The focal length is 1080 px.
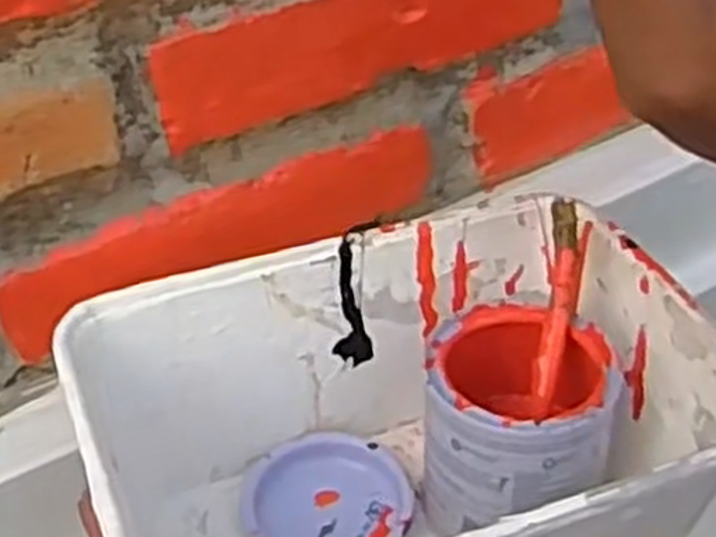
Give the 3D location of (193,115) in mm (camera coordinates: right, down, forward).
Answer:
(-52, -49, 347)

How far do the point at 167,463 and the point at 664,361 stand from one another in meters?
0.157

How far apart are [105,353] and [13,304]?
2.09 inches

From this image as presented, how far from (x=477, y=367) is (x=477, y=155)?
112 millimetres

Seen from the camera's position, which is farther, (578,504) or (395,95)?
(395,95)

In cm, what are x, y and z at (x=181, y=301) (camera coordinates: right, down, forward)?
(-5.2, 1.0, 32.0)

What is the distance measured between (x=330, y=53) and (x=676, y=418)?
161mm

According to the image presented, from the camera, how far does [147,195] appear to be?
35.8 cm

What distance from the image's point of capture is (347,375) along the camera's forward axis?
0.358 meters

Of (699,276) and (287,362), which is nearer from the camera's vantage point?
(287,362)

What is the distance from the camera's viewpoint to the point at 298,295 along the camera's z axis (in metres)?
0.336

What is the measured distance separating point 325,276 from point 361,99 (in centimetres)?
7.6

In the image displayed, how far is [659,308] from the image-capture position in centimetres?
32.1

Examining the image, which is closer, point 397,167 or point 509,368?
point 509,368

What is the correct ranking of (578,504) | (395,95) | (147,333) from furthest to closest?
(395,95) → (147,333) → (578,504)

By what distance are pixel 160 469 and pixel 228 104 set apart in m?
0.118

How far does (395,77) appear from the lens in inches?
15.12

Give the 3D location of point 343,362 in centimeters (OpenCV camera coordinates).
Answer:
(-0.5, 3.1, 35.4)

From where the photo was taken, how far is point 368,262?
13.46 inches

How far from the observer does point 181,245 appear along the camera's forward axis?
366 millimetres

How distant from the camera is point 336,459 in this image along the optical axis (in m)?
0.352

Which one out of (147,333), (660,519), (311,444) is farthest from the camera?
(311,444)

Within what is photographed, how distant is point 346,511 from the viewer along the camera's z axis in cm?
34.4
